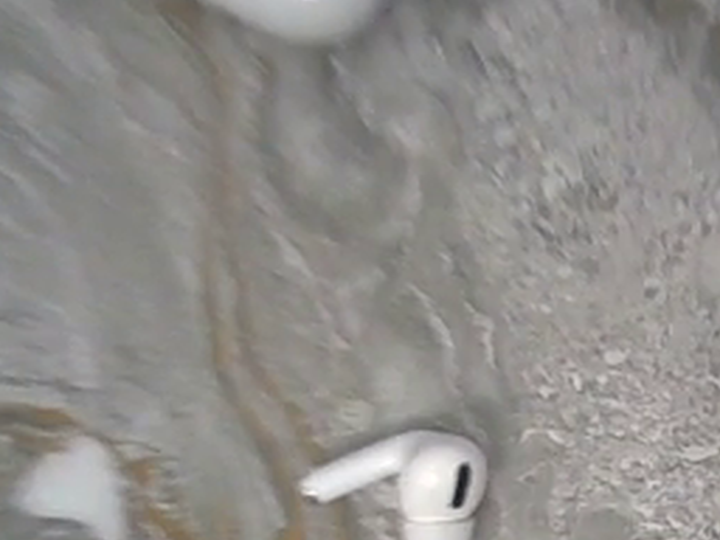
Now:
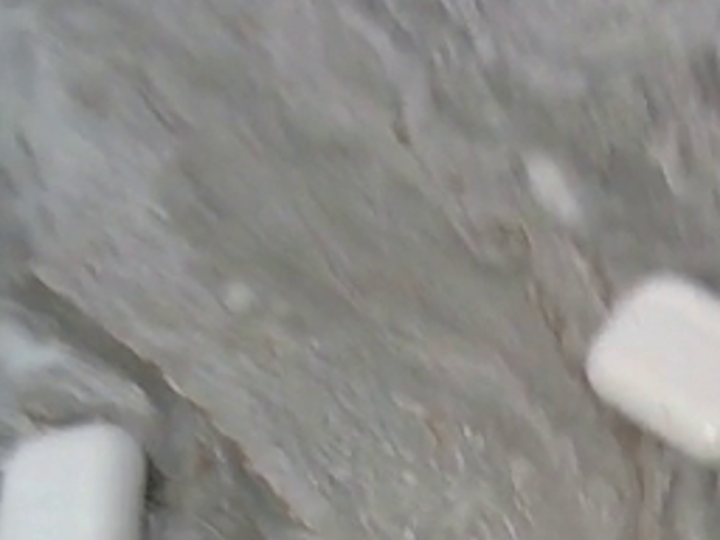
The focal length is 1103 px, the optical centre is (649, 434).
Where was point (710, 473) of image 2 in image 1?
[318, 57]
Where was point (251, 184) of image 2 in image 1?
out of view
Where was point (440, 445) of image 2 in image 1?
out of view
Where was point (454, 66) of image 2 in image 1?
out of view
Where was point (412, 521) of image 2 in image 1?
out of view
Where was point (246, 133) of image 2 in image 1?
out of view
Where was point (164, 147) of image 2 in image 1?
out of view
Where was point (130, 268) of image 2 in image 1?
out of view
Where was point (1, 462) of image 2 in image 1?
out of view
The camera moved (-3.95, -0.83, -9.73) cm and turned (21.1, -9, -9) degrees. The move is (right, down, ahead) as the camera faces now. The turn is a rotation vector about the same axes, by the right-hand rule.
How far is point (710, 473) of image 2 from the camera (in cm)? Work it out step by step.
In image 1: (318, 57)
Lens distortion: small
Corrected for the turn = (318, 57) rotated by (-21.1, 9, 9) degrees = (541, 451)
Disparity in x = 541 - 710 = -169 px
Pixels from centre = 541 - 649 = -108 px
Depth = (focal length * move right - pixels from centre * move ahead) / disparity = (1103 * (-3.95) - (-108) * (-9.73)) / (-169) = (-4356.85 - 1050.84) / (-169) = -5407.69 / (-169) = 32.0 cm
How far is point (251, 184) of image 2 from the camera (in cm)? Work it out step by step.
In image 1: out of view, so can't triangulate
Estimated depth ≈ 39.6 cm
